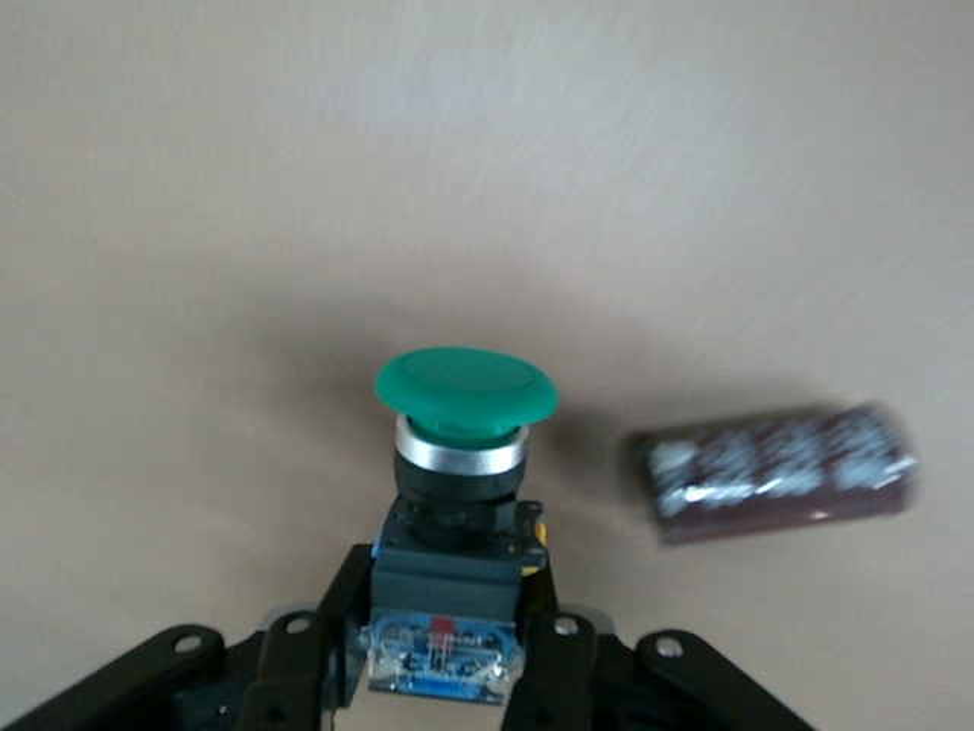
required jaw opening for the dark brown cylinder: 30 mm
d(the dark brown cylinder near (776, 469), the green-capped button near (464, 386)): 79 mm
estimated depth of the green-capped button: 123 mm
physical length of the dark brown cylinder: 64 mm
